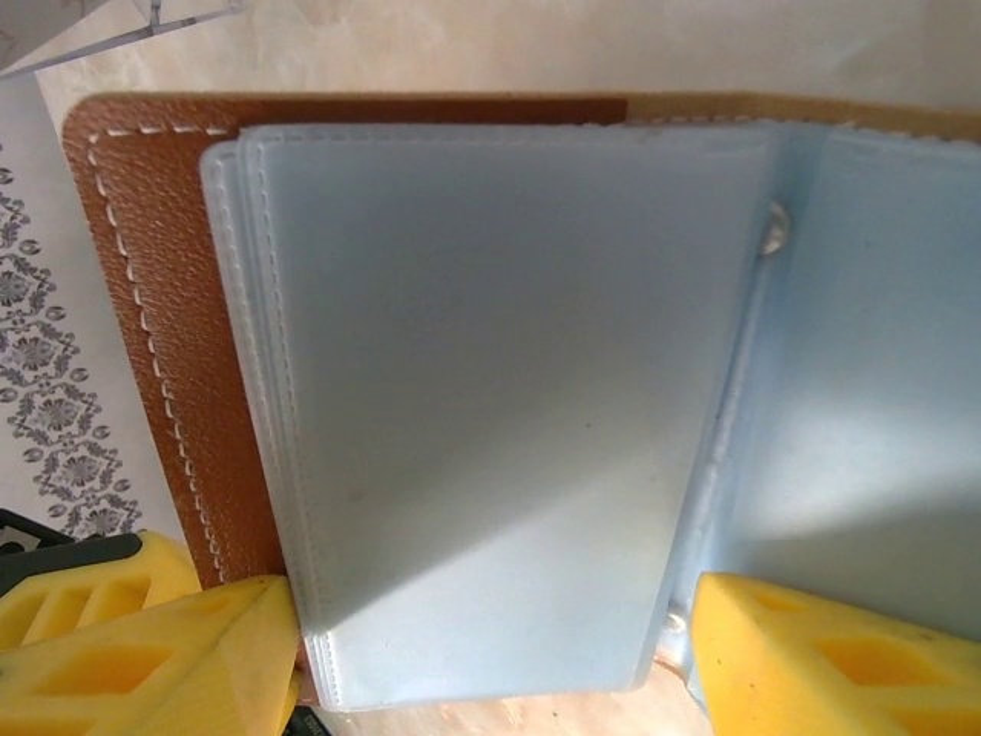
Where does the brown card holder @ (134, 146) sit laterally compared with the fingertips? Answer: 1.5 inches to the left
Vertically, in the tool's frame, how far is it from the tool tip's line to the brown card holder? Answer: 2.6 inches up
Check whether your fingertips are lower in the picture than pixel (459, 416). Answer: yes
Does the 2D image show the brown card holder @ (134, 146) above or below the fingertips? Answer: above
